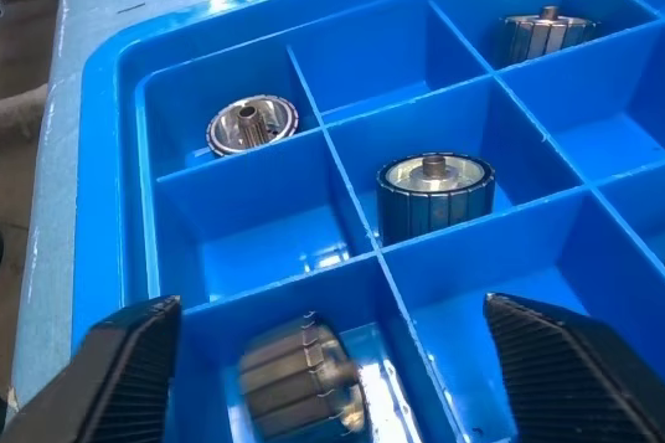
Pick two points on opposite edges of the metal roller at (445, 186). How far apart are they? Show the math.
True size ≈ 3.4 cm
Opposite edges: (377, 207), (493, 172)
Size in pixels = sqrt((493 - 377)^2 + (207 - 172)^2) = 121 px
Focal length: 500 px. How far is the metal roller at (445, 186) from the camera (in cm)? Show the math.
Depth = focal length * true size / size in pixels = 500 * 3.4 / 121 = 14.0 cm
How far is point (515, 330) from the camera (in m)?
0.09
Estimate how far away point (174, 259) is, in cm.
14.3
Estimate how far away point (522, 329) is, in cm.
8.7
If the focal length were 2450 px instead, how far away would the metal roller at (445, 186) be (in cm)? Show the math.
Depth = focal length * true size / size in pixels = 2450 * 3.4 / 121 = 68.8 cm
